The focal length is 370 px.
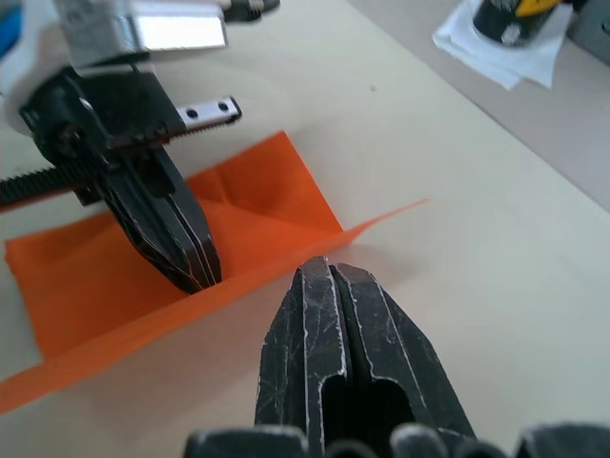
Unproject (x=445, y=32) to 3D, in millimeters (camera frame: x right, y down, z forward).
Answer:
(108, -148, 283)

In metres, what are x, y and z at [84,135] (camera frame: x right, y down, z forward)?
(-0.081, -0.033, 0.135)

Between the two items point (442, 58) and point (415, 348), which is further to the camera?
point (442, 58)

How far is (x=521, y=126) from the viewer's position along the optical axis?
24.1 centimetres

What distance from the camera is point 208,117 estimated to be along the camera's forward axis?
0.16 metres

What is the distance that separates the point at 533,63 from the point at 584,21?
49 millimetres

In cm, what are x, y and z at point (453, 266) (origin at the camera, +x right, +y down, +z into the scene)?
(7.0, 1.9, 17.7)

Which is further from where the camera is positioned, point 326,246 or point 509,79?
point 509,79

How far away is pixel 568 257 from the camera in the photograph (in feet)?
0.63

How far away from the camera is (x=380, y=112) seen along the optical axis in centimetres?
22.7

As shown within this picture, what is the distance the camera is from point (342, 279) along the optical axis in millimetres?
80

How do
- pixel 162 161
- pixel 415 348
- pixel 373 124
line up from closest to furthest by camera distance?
pixel 415 348 → pixel 162 161 → pixel 373 124

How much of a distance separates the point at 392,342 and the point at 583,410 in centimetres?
14.4

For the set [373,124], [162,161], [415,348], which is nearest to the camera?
[415,348]

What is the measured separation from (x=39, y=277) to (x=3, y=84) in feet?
0.25

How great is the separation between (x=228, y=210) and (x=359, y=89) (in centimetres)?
11.9

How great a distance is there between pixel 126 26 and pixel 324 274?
0.299ft

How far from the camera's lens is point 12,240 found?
160mm

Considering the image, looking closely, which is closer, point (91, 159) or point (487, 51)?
point (91, 159)

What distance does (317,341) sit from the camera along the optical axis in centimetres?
6.3

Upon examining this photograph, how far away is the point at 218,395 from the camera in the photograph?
0.14 m

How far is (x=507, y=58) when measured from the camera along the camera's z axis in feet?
0.92

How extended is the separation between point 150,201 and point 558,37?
13.16 inches
